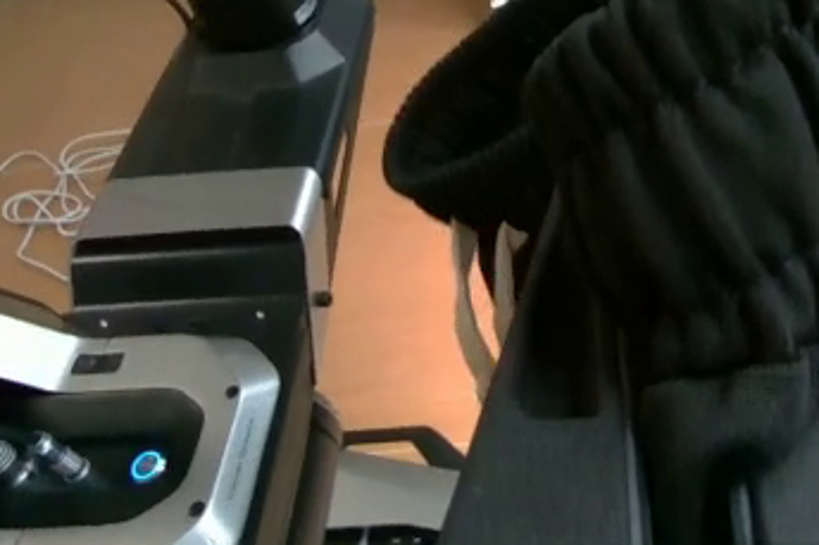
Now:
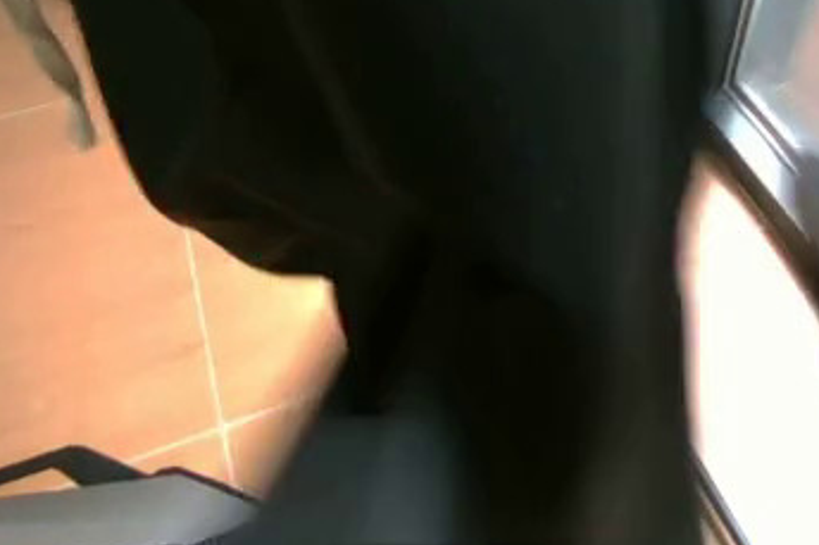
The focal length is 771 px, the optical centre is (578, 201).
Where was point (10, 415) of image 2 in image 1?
[372, 376]
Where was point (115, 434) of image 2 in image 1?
[446, 416]
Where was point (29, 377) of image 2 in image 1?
[390, 347]
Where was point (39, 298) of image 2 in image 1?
[406, 281]
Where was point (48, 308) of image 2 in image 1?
[412, 291]
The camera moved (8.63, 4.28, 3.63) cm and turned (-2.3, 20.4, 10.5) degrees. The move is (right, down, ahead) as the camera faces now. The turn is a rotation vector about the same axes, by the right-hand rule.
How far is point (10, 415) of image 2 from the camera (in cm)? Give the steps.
Same point in image 1: (372, 376)
Lens distortion: too large to triangulate
Estimated depth ≈ 109.2 cm
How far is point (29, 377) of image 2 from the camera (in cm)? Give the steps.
Same point in image 1: (390, 347)
Lens distortion: too large to triangulate
Estimated depth ≈ 113.1 cm
